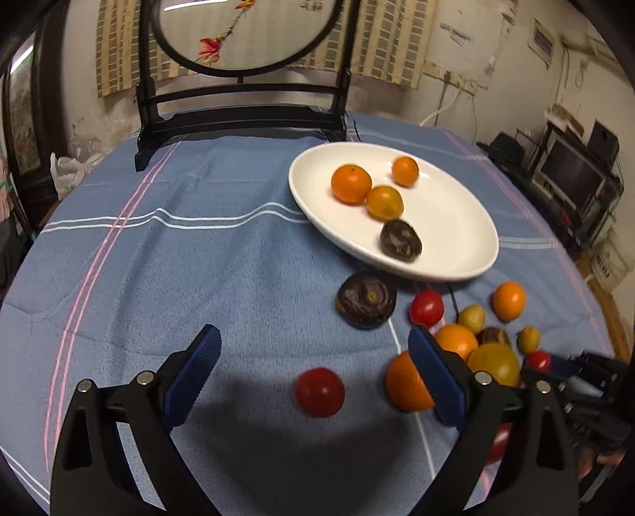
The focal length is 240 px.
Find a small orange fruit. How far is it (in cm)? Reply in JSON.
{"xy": [351, 183], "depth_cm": 24.3}
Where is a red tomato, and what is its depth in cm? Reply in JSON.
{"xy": [318, 391], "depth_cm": 11.9}
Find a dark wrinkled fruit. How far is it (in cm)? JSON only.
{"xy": [364, 300], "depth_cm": 16.8}
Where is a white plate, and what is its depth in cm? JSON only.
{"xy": [457, 233], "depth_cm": 26.3}
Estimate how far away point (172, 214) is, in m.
0.228
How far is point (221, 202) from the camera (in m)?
0.254
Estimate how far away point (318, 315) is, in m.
0.178
